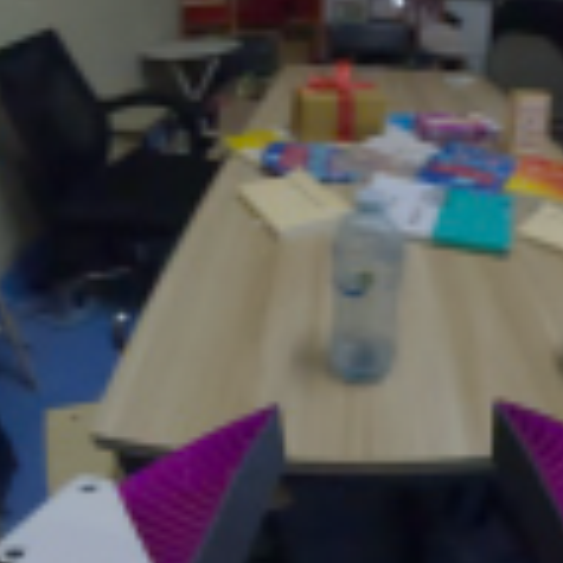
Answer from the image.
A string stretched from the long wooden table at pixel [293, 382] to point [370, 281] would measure 16.3 cm.
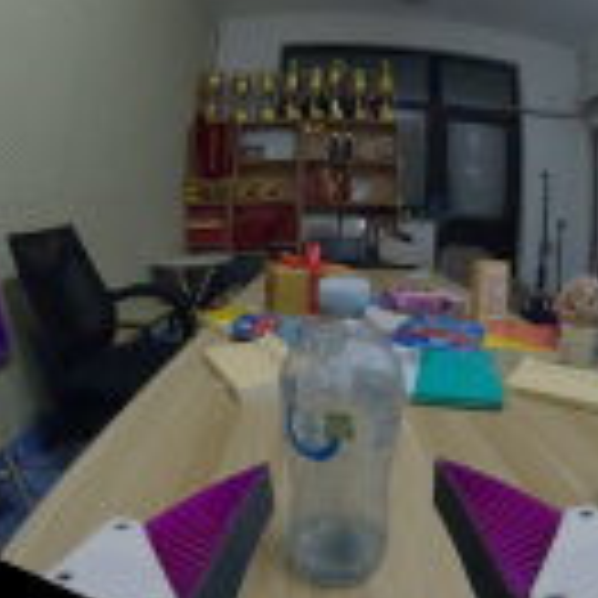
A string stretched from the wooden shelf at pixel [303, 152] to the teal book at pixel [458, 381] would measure 307.1 cm.
